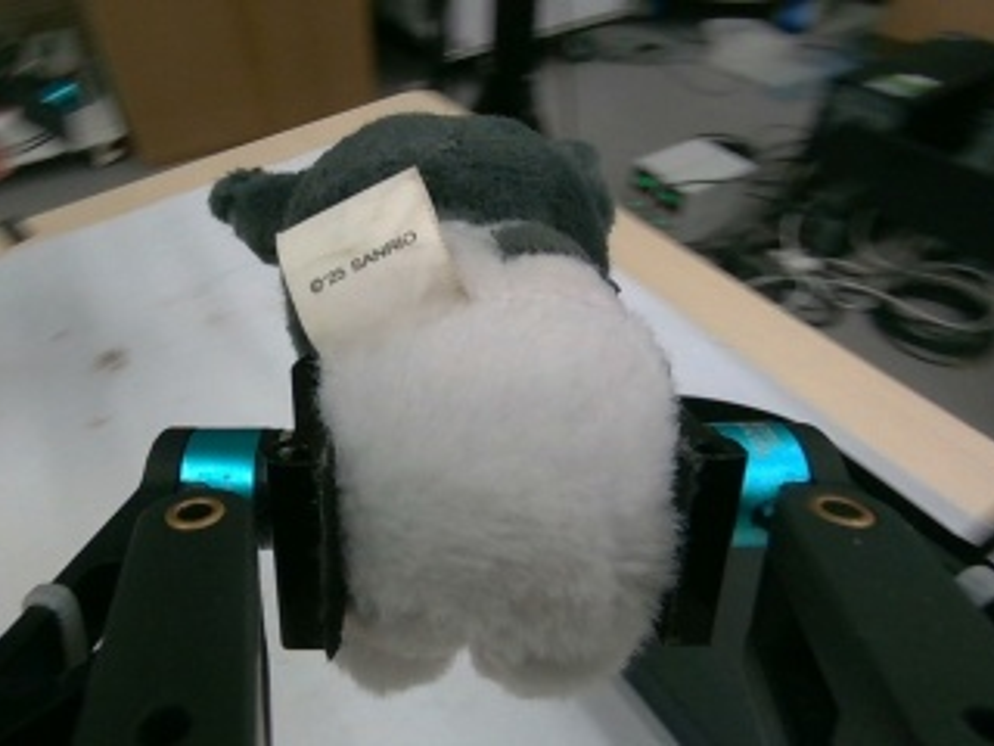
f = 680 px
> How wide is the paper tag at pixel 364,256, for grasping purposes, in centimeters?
Something like 2.0 cm.
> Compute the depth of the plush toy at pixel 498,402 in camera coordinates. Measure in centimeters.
It's 7.5 cm away.
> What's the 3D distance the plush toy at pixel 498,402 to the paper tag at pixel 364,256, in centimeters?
I get 2.4 cm.
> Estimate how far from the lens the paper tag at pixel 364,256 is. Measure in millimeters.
It's 82 mm away.
